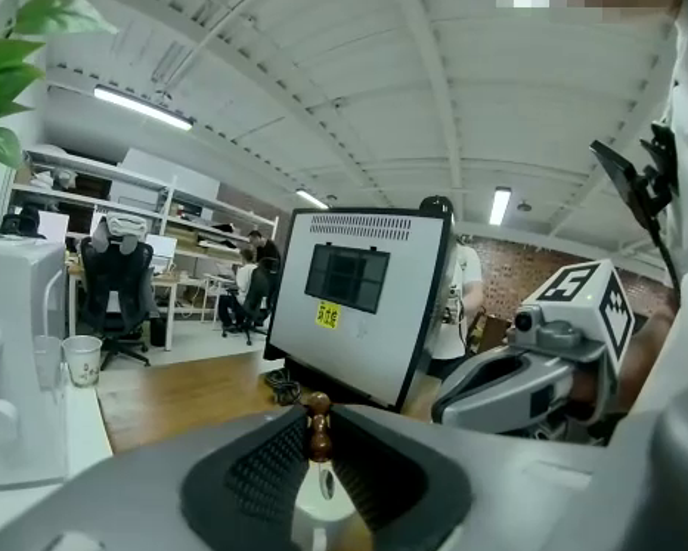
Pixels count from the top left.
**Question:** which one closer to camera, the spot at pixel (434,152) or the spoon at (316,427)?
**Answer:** the spoon at (316,427)

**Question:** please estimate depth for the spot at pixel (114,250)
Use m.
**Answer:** about 0.97 m

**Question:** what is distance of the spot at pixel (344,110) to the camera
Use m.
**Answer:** about 2.24 m

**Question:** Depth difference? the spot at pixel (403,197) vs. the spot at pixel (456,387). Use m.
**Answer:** about 3.90 m

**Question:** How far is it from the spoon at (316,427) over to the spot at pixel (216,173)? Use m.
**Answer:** about 4.38 m

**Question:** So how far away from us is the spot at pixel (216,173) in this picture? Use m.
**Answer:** about 3.39 m

